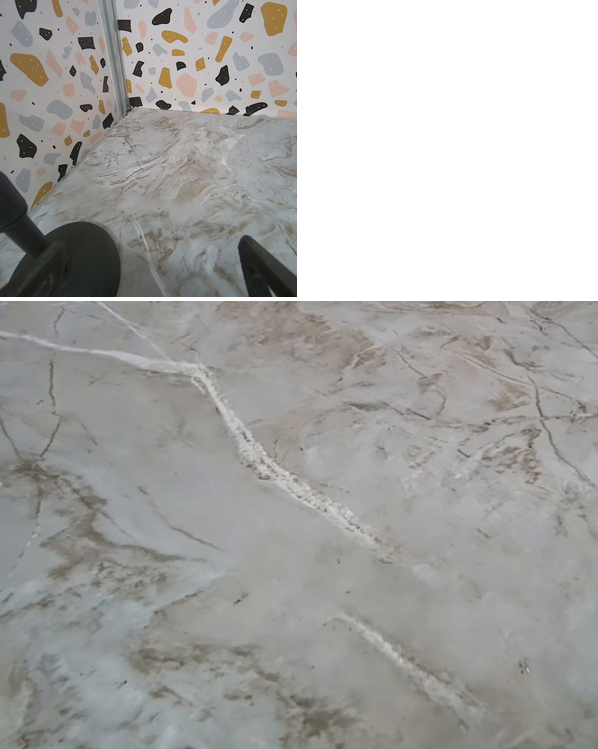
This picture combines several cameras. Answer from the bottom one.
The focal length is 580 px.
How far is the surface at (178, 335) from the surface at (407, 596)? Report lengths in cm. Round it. Approximately 25 centimeters.
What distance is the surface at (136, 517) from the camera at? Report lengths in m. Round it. Approximately 0.30 meters.
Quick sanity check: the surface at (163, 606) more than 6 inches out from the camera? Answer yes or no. Yes.
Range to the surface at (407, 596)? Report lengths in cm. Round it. Approximately 24 centimeters.
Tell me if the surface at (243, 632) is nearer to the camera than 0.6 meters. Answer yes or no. Yes.
